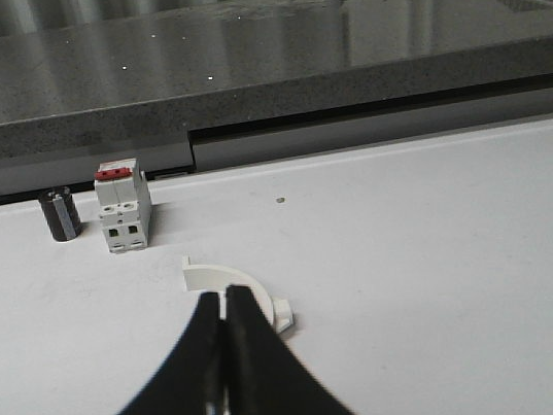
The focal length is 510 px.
Please report the distance between the lens and the breaker. Report lengths in inches. A rough figure will do.

18 inches

Along whichever side is longest, how long is the black cylinder? Report lengths in inches. A rough figure will do.

2 inches

What depth does the camera see the black cylinder at? Report lengths in inches. A rough figure will do.

19 inches

